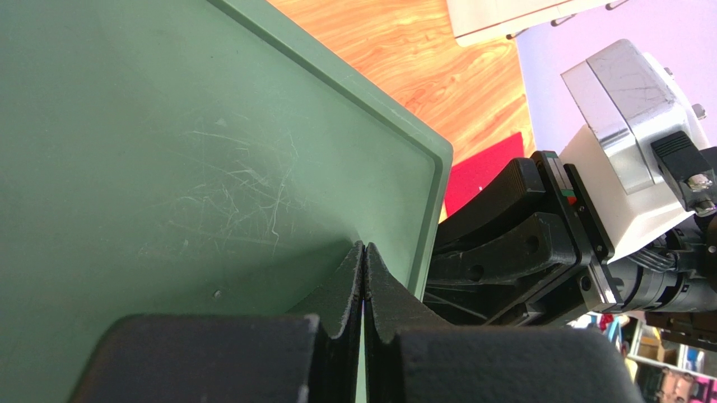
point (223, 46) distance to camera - 117 mm.
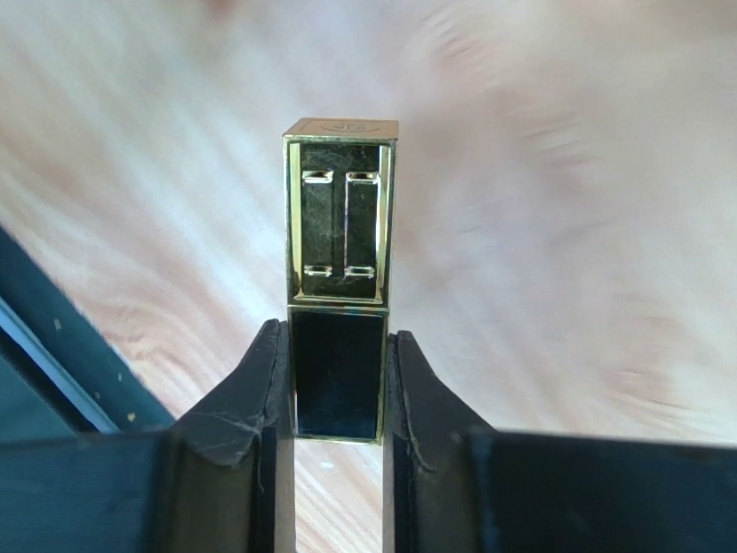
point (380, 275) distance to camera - 124 mm.
